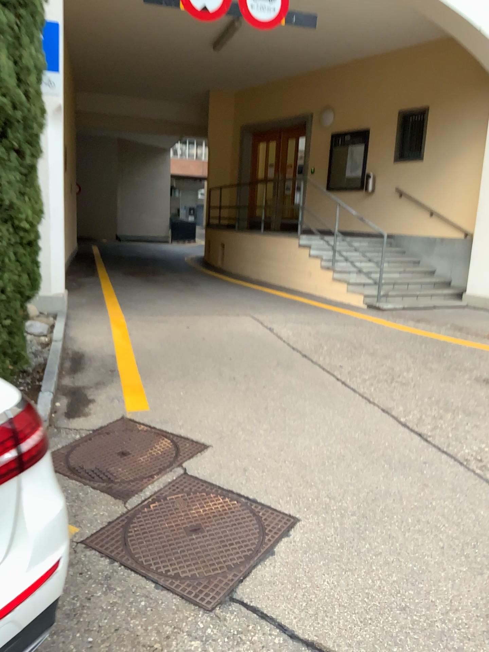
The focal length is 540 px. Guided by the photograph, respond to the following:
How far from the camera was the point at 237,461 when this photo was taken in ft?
10.1

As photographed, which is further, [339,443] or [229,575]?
[339,443]

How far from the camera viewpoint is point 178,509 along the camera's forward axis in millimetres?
2572

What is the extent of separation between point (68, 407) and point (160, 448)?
2.85ft

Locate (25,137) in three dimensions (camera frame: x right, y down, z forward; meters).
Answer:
(-1.21, -1.01, 3.03)

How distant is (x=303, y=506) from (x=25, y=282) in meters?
2.07

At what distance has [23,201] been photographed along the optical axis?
10.3ft

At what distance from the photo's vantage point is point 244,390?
4125mm

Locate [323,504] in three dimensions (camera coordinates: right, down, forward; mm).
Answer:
(393, 911, 2670)

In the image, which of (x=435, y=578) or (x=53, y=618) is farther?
(x=435, y=578)

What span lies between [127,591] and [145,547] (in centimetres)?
24

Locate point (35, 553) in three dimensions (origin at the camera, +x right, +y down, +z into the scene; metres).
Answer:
(-0.51, 0.58, 1.35)

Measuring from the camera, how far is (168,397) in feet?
12.8

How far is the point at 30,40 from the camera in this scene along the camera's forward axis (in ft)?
9.45

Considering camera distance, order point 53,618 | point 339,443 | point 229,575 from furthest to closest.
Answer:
point 339,443 > point 229,575 > point 53,618

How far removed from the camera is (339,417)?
3.73m

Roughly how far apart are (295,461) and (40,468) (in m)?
1.91

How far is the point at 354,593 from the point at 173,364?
2.78m

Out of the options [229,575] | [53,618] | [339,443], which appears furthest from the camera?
[339,443]

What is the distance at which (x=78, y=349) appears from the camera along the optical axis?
4668 mm

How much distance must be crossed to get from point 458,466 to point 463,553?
2.79 feet

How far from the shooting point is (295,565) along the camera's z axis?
87.7 inches

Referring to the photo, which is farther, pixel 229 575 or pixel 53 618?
pixel 229 575
